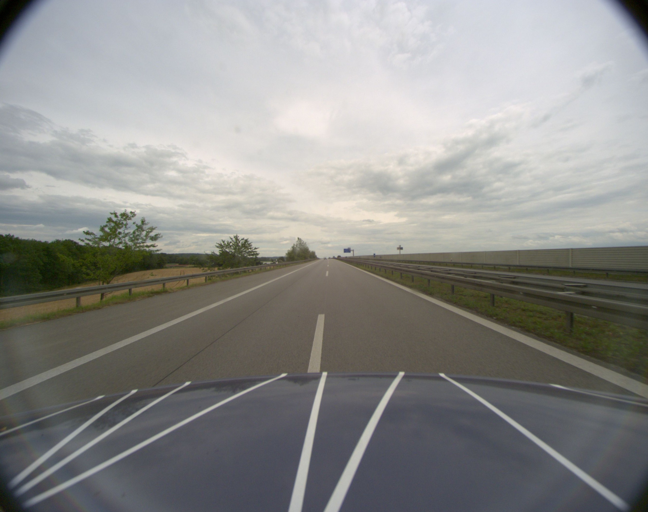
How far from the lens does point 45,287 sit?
70.7m

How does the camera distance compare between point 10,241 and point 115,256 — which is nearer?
point 115,256

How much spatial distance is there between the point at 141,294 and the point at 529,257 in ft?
104

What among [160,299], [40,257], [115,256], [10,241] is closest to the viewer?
[160,299]

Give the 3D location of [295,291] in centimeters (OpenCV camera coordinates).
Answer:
(-143, 161, 1104)

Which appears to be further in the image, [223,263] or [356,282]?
[223,263]

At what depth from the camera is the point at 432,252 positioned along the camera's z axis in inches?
1710

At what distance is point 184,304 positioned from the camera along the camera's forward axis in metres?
8.79

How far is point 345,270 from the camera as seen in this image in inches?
973

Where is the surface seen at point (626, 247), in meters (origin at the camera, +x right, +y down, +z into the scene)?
(20.65, -0.75, 15.62)

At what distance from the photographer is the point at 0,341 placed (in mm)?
5200

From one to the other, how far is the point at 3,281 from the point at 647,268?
117 metres

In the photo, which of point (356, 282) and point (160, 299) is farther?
point (356, 282)

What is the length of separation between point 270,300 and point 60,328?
571cm

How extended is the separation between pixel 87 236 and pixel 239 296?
9.19 m

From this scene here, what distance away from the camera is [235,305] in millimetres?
8253

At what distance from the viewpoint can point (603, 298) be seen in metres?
4.85

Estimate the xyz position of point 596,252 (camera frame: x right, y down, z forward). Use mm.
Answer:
(20570, -483, 17279)

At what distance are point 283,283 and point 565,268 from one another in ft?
71.6

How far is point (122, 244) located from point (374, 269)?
800 inches

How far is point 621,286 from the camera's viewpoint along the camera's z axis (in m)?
12.0

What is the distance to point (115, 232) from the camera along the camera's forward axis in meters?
13.2

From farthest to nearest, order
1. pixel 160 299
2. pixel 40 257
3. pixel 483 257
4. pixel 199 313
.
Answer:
pixel 40 257 > pixel 483 257 > pixel 160 299 > pixel 199 313
